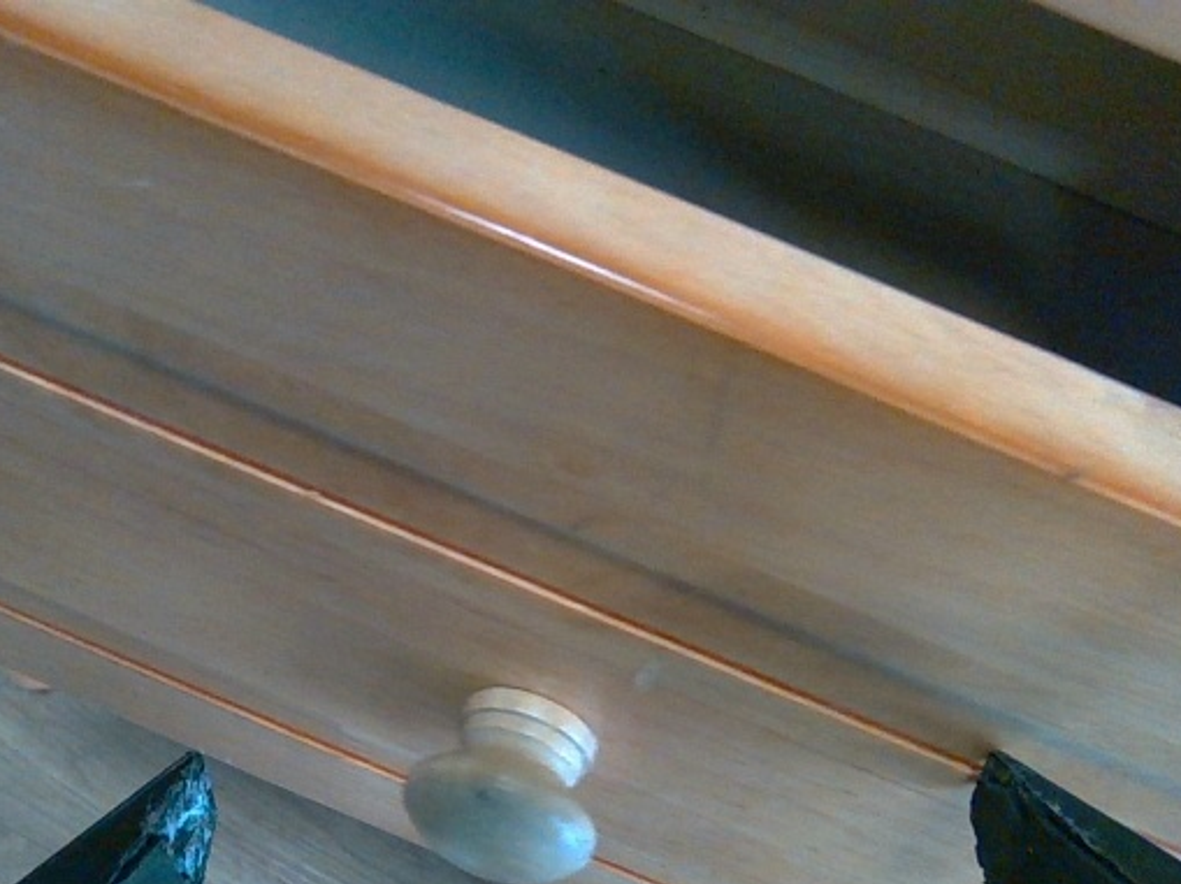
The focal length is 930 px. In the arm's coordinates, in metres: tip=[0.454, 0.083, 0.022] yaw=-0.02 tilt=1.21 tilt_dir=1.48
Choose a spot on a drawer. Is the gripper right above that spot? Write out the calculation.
Drawer: pixel (525, 465)
Going straight down, the gripper lands at: (575, 775)
Gap right in the image ≈ -0.013 m
Gap up in the image ≈ 0.008 m
Image right, in the arm's axes = (cos(yaw), sin(yaw)) = (cos(-0.02), sin(-0.02)) = (1.000, -0.020)
Image up, in the arm's axes = (-sin(yaw), cos(yaw)) = (0.020, 1.000)
Move = gap right · image right + gap up · image up = -0.013 · (1.000, -0.020) + 0.008 · (0.020, 1.000) = (-0.013, 0.008) m
New position = tip + move = (0.454, 0.083) + (-0.013, 0.008) = (0.441, 0.091) m
Length of the move = √((-0.013)² + 0.008²) = 0.015 m
Lined up (within 0.02 m)? 0.015 < 0.02, so yes
